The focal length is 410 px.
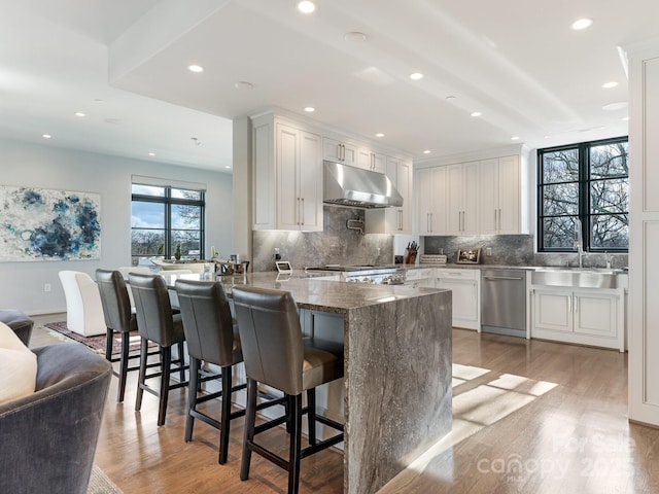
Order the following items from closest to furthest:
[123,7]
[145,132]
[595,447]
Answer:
1. [595,447]
2. [123,7]
3. [145,132]

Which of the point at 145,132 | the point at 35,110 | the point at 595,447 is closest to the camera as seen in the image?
the point at 595,447

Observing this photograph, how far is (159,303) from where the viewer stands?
2.59 meters

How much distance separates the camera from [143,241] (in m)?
8.05

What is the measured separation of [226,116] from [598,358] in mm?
4645

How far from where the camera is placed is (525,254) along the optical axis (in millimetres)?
5902

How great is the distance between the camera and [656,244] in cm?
264

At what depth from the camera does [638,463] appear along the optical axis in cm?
221

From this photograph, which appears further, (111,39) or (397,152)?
(397,152)

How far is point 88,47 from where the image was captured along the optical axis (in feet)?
11.1

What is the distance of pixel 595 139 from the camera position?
17.7ft

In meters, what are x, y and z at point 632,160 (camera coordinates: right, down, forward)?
(2.02, -0.58, 2.75)

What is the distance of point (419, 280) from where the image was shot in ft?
18.9

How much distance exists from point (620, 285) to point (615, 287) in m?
0.05

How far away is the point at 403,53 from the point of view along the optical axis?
2.98 metres

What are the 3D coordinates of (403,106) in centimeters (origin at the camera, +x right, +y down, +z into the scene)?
(72, -137, 402)

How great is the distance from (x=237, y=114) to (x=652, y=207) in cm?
362

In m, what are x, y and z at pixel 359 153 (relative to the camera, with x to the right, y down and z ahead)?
(0.38, -1.17, 5.18)

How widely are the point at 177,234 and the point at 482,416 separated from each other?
7289 millimetres

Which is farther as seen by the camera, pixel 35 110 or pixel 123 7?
pixel 35 110

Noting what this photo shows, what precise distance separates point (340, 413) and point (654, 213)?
2347mm

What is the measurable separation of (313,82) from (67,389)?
305 cm
